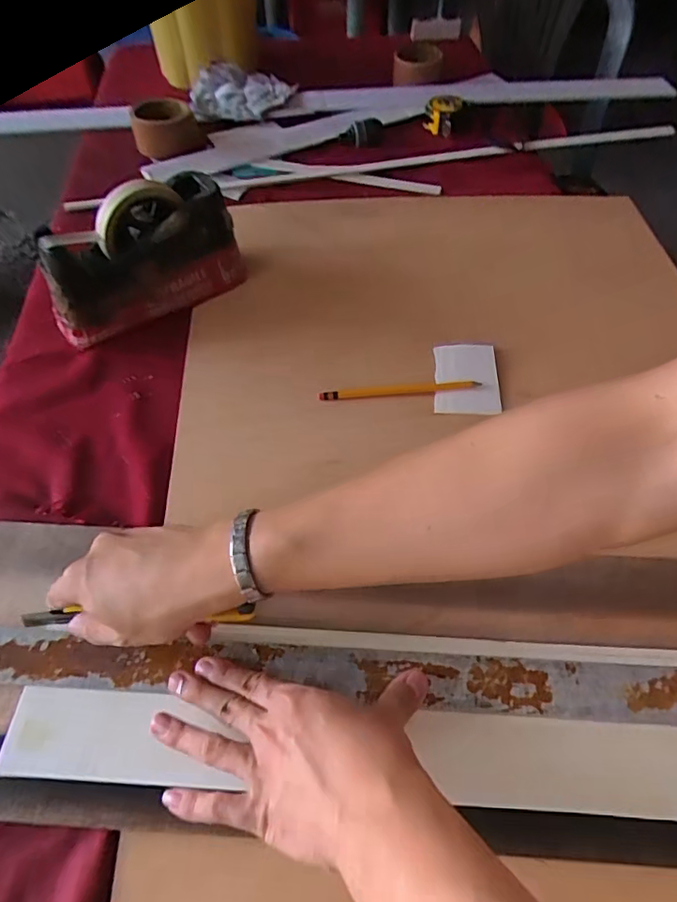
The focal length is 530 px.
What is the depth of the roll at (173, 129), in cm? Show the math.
Edges: (135, 144), (200, 125)
Physical size ≈ 10.1 cm
Size in pixels = √((200 - 135)² + (144 - 125)²) = 68 px
Depth = focal length × physical size / size in pixels = 530 × 10.1 / 68 = 78.7 cm
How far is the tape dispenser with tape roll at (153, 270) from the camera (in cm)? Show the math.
Edges: (48, 291), (232, 218)
Physical size ≈ 20.8 cm
Size in pixels = √((232 - 48)² + (291 - 218)²) = 198 px
Depth = focal length × physical size / size in pixels = 530 × 20.8 / 198 = 55.7 cm
